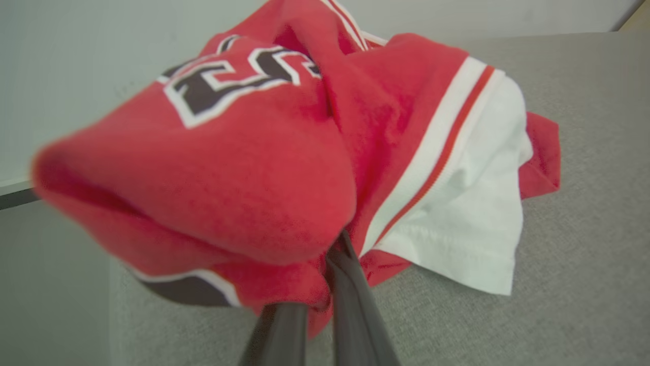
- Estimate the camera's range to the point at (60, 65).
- Approx. 338 millimeters.
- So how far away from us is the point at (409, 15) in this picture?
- Approx. 439 millimeters.
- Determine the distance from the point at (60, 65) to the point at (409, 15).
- Approx. 566 millimeters.
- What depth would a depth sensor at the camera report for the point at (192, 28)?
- Approx. 362 millimeters.
